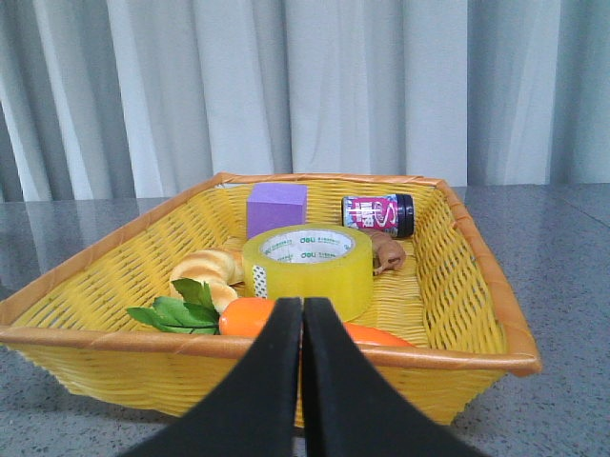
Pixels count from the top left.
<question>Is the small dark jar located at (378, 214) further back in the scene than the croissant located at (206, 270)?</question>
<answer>yes</answer>
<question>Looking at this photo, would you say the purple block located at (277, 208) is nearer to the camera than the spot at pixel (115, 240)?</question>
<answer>no</answer>
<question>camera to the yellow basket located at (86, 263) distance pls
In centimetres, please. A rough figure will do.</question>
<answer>33cm.</answer>
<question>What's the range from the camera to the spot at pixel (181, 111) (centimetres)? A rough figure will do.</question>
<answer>Its depth is about 76cm.</answer>
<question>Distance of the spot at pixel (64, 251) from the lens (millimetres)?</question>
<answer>Around 566mm.</answer>
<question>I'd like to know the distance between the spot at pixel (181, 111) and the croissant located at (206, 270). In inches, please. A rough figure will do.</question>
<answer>Approximately 18in.</answer>
